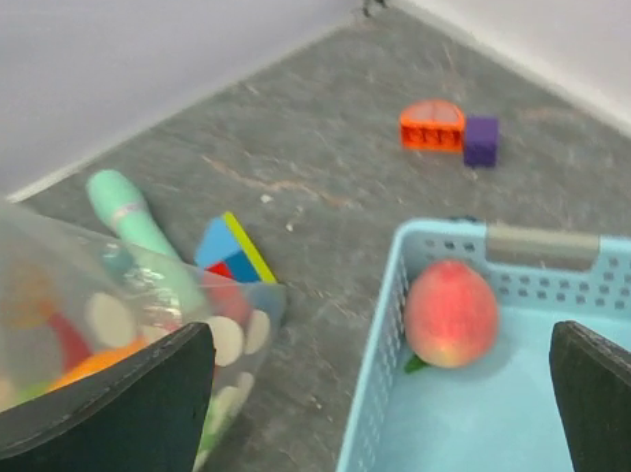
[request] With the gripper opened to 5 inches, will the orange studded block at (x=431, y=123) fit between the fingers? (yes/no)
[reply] yes
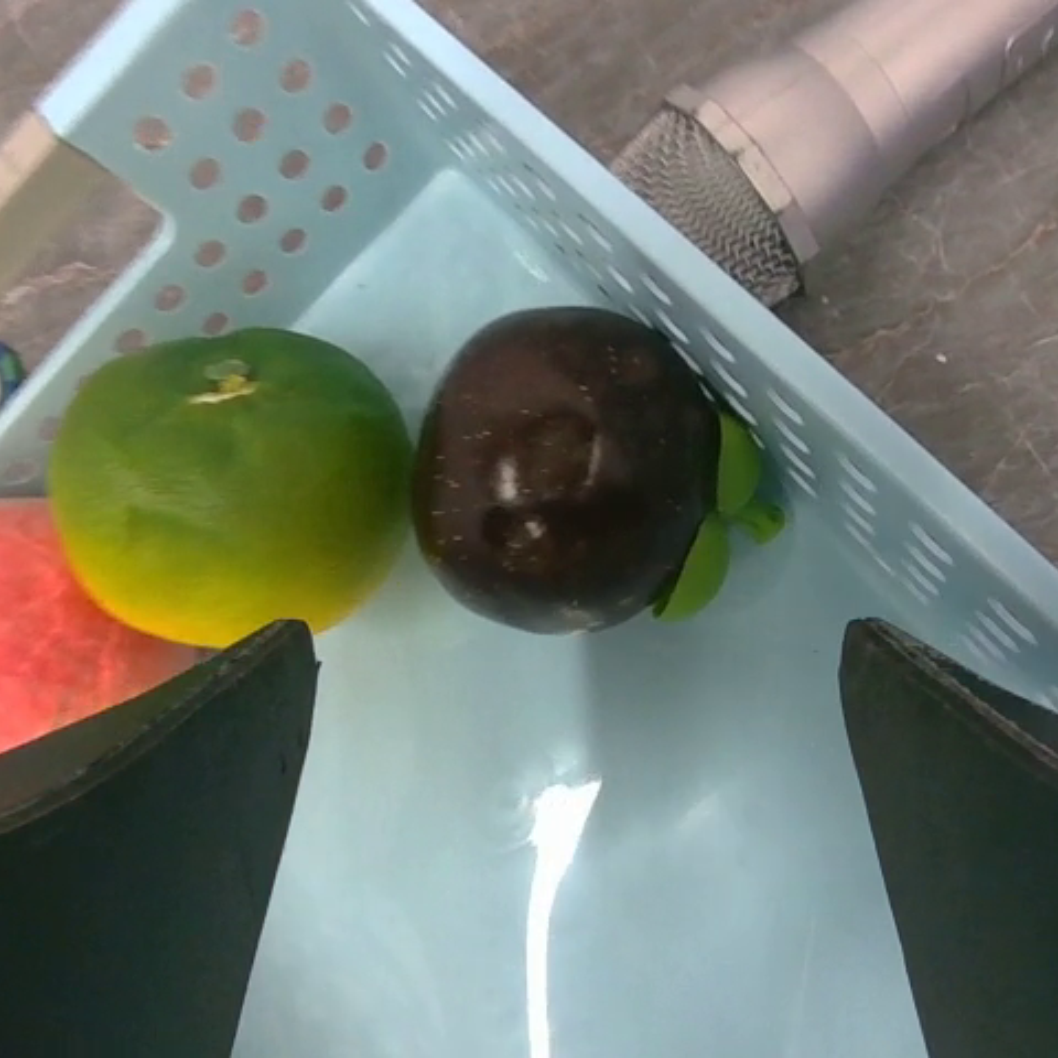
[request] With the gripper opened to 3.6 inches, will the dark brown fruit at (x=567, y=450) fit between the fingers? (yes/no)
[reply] yes
